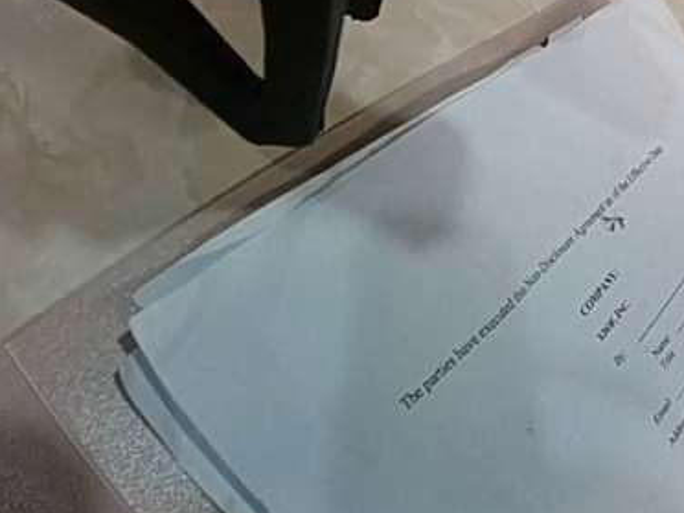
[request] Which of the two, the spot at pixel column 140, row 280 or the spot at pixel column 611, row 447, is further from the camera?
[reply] the spot at pixel column 611, row 447
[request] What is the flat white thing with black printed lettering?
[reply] It is a sheet of paper, the signature page of a non-disclosure agreement.
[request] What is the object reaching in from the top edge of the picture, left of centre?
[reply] It is a black, angular part that looks like a finger of the gripper.
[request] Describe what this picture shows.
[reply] A stack of white papers, with a printed non-disclosure agreement signature page on top, lies on a textured surface below a black gripper part, with a beige mottled surface behind.
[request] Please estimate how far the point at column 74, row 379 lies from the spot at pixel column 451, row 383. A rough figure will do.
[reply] around 8 centimeters
